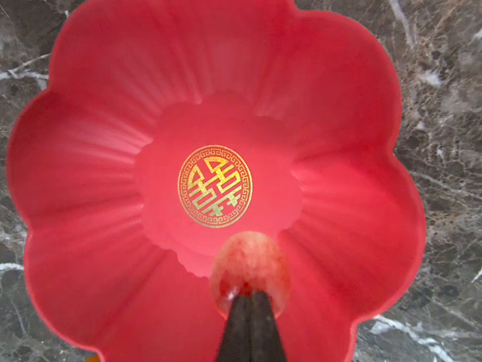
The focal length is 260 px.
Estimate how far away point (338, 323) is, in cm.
14.4
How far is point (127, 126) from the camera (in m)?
0.201
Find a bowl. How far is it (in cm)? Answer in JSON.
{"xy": [122, 72], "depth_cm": 18.4}
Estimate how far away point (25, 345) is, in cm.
23.4
